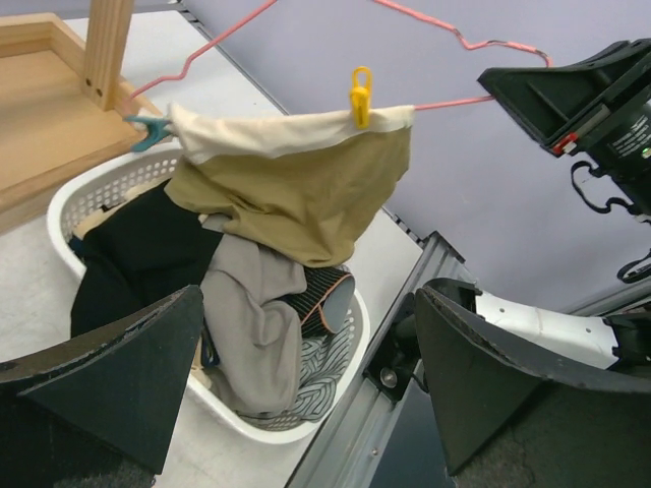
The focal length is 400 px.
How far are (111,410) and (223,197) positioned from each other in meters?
0.357

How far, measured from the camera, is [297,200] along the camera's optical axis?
0.431 meters

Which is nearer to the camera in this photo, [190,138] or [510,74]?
[510,74]

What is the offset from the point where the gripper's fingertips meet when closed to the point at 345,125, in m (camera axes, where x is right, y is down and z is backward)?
(0.024, -0.123, -0.195)

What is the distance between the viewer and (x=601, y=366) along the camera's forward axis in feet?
1.693

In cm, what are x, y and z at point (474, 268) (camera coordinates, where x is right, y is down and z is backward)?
(32.2, 4.3, -85.1)

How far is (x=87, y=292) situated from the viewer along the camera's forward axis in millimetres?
338

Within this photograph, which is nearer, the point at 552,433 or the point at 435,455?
the point at 552,433

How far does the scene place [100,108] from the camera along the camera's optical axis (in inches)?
22.16

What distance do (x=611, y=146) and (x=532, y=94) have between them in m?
0.080

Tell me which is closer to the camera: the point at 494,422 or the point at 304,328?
the point at 494,422

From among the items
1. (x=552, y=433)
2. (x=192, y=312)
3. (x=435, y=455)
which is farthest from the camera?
(x=435, y=455)

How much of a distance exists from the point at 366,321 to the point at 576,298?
0.517 meters

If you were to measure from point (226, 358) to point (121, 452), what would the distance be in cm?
27.8

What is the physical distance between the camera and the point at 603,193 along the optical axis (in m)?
0.666

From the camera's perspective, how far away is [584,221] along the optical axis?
700 mm

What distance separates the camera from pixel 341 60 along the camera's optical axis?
0.764 metres

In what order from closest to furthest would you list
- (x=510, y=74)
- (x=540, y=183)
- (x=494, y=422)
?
(x=494, y=422) < (x=510, y=74) < (x=540, y=183)

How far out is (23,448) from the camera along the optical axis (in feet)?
0.204

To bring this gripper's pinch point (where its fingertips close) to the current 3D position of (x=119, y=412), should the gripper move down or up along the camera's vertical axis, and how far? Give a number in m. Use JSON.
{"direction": "down", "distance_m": 0.020}

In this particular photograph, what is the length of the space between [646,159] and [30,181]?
582mm

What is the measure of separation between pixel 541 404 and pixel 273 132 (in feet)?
1.097

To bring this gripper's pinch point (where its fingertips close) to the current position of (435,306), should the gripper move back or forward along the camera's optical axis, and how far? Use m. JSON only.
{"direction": "back", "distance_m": 0.027}

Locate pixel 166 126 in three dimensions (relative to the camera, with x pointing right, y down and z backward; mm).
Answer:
(-157, -122, -398)

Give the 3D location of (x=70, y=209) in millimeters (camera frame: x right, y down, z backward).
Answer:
(-256, -39, -401)

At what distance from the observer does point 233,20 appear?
2.728ft

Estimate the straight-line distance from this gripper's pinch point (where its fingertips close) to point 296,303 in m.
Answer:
0.291
